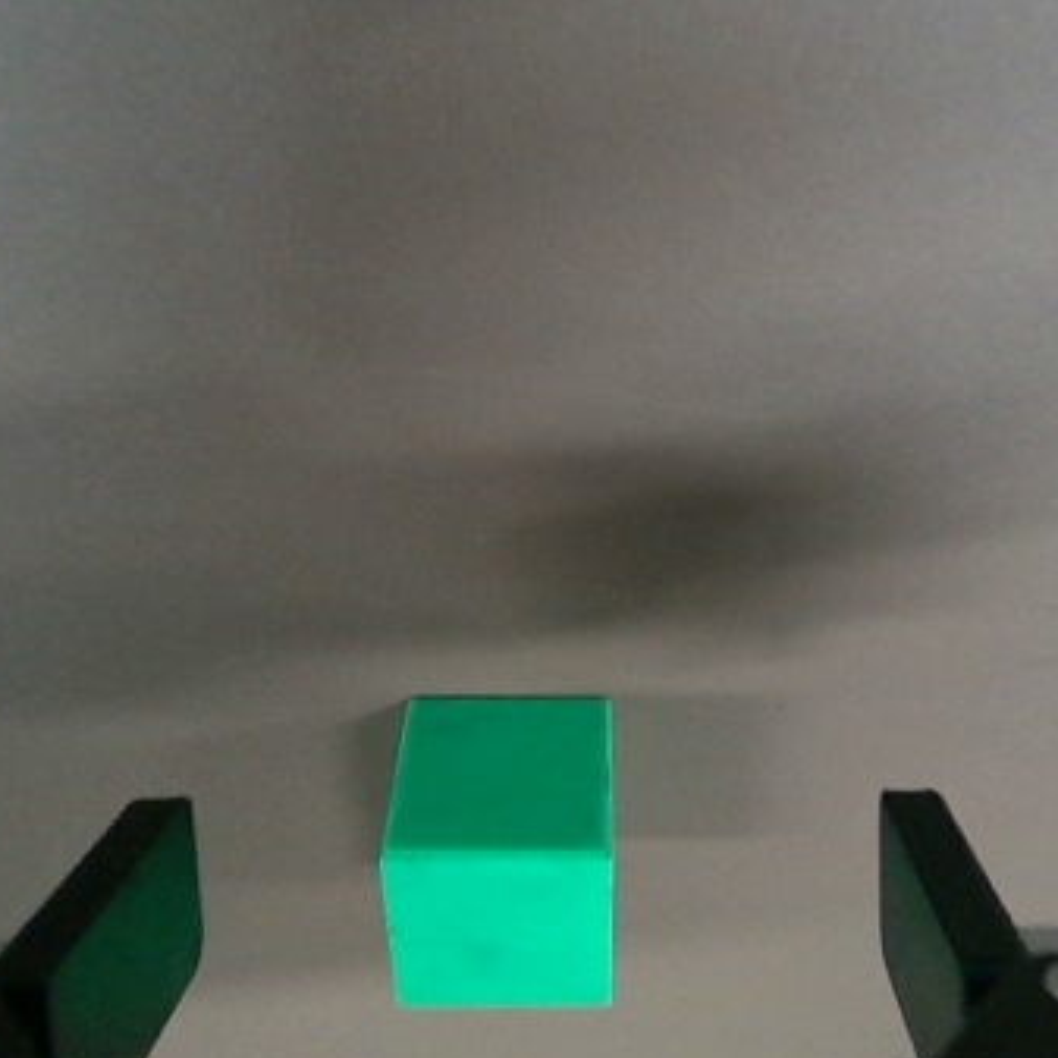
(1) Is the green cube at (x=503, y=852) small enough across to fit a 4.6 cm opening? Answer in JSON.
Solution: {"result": true}
